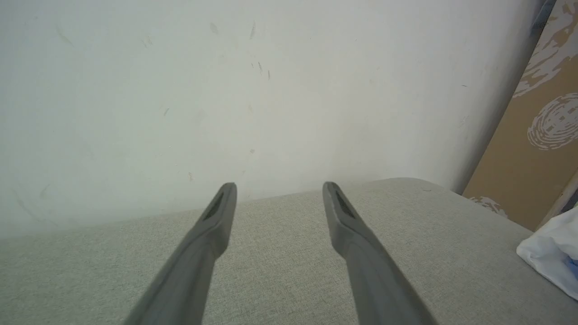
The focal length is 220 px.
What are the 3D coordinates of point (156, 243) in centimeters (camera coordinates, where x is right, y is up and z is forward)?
(-15.3, -10.2, 25.7)

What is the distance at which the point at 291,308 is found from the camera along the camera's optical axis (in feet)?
0.617

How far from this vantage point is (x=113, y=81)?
0.333 metres

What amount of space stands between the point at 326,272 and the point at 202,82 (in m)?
0.353

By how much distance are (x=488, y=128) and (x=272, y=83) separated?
3.169 feet

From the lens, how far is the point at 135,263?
0.232m

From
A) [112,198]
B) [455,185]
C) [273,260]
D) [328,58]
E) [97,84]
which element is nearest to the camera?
[273,260]

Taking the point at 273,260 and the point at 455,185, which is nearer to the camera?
the point at 273,260

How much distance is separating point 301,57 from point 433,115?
20.25 inches

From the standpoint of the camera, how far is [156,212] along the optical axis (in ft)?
1.433

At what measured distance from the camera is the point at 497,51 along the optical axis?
71.3 cm

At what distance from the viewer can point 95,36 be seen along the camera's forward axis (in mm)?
304

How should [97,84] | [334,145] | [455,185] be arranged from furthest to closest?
[455,185], [334,145], [97,84]

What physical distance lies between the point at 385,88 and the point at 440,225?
38.7cm

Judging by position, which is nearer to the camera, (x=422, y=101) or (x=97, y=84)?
(x=97, y=84)

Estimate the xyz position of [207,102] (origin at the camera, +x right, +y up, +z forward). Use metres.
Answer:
(-0.144, 0.099, 0.404)

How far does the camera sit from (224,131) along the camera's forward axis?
436mm

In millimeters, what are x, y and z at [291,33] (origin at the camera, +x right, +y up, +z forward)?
(9, 236, 419)

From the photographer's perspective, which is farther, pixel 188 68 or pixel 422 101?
pixel 422 101

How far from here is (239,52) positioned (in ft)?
1.293

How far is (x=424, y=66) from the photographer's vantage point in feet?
1.976

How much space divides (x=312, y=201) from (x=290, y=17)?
1.105 ft

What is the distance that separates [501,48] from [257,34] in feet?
2.838
